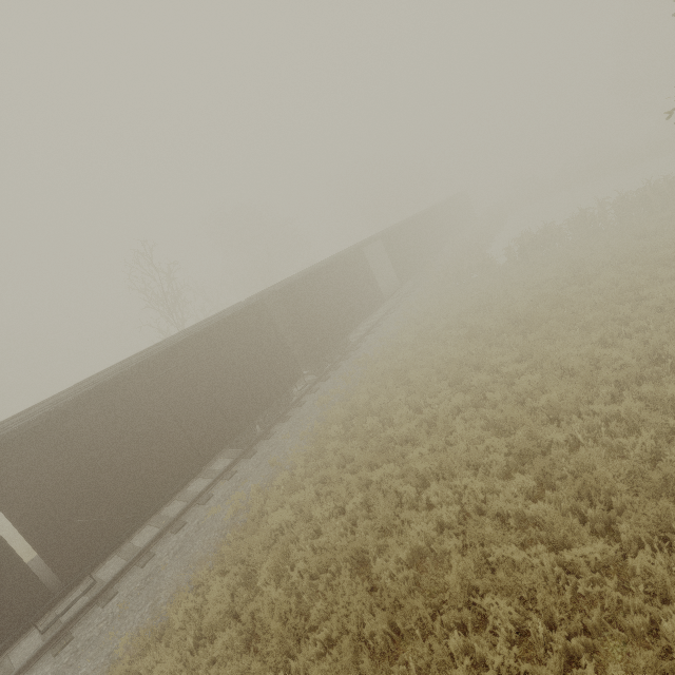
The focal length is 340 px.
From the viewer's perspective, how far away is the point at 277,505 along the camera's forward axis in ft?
31.1

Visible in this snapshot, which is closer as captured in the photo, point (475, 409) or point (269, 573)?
point (269, 573)

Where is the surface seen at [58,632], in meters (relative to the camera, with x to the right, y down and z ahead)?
(-6.50, 6.87, 7.86)

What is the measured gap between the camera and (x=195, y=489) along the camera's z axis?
11.8m

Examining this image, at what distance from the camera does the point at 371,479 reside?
28.1ft

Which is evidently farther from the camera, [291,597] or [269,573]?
[269,573]

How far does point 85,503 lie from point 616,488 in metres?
10.9

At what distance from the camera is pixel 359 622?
548cm

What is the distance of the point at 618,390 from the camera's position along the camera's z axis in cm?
775

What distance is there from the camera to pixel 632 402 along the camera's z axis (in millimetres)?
6734

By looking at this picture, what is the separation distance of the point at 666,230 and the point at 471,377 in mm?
12779

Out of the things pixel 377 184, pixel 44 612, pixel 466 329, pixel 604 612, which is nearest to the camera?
pixel 604 612

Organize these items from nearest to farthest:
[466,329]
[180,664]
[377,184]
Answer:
1. [180,664]
2. [466,329]
3. [377,184]

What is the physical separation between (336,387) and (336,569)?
8.57m

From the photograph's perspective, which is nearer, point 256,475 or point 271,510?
point 271,510

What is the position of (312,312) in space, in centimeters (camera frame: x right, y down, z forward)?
(-114, -114, 1557)

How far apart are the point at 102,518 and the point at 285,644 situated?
5.52 meters

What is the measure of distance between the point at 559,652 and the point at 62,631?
1040cm

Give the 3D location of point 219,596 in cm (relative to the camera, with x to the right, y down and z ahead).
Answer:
(-251, 553, 721)

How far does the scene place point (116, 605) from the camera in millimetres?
8156

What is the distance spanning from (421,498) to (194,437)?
6840 millimetres
